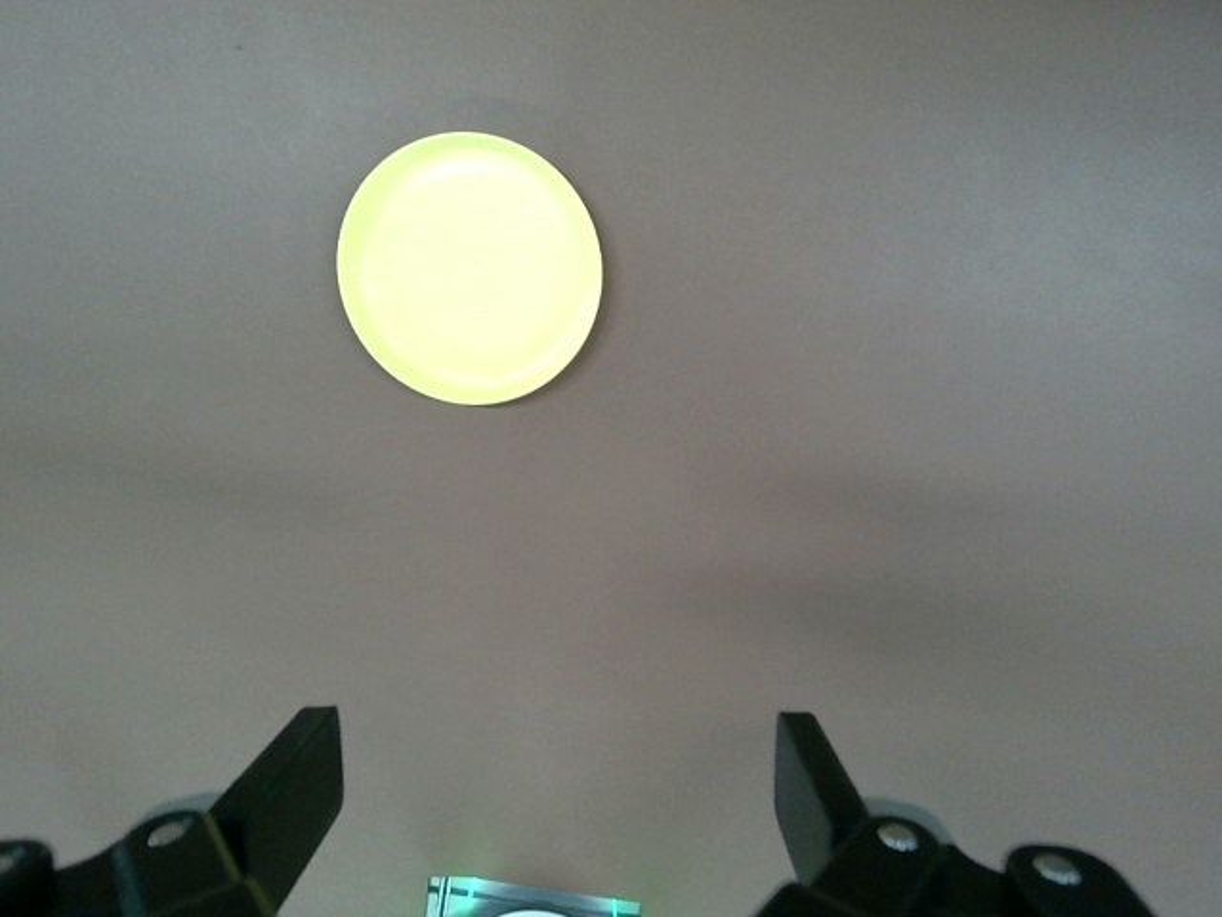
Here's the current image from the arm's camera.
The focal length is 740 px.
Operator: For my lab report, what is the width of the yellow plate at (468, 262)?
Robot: Around 18.6 cm, I'd say.
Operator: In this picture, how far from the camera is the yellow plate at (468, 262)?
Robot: I'd estimate 52.6 cm.
